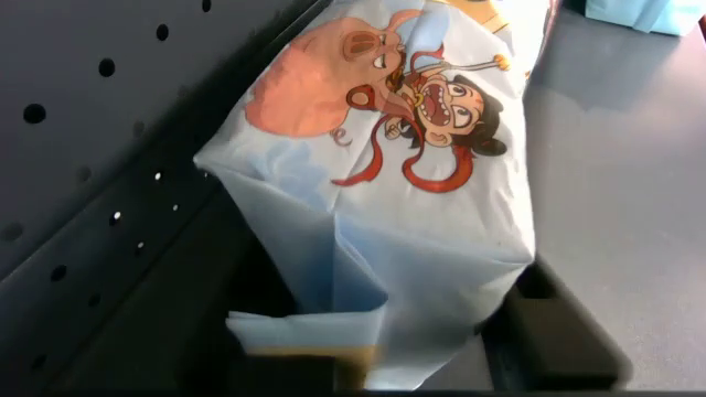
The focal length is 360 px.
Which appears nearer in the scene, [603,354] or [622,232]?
[603,354]

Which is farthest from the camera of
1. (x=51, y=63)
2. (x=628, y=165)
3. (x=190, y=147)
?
(x=628, y=165)

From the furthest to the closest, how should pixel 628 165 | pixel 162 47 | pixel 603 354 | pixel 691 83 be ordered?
pixel 691 83, pixel 628 165, pixel 162 47, pixel 603 354

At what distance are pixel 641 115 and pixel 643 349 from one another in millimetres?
179

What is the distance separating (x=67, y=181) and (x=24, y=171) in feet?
0.045

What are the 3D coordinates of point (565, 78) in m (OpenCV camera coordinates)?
(0.171, -0.099, 0.280)

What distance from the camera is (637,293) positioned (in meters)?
0.171

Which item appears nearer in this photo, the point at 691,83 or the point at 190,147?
the point at 190,147

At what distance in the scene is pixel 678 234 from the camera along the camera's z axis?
191mm

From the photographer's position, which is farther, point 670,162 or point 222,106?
point 670,162

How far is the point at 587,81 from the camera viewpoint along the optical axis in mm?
279

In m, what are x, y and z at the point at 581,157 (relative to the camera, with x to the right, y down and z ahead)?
(0.149, -0.030, 0.227)

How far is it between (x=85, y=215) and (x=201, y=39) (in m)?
0.086

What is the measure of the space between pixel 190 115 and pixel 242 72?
0.128ft

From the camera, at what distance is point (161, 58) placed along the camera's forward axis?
140 millimetres

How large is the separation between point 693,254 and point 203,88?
0.259m

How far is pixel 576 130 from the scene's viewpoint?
0.796ft

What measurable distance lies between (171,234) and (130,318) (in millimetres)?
41

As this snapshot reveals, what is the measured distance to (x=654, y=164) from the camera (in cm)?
22.3

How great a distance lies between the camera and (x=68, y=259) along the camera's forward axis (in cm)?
13.3

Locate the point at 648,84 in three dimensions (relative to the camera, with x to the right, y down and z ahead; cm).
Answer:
(23.3, -9.3, 27.6)

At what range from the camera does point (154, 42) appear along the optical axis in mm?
135

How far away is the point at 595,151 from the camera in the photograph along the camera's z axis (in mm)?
230
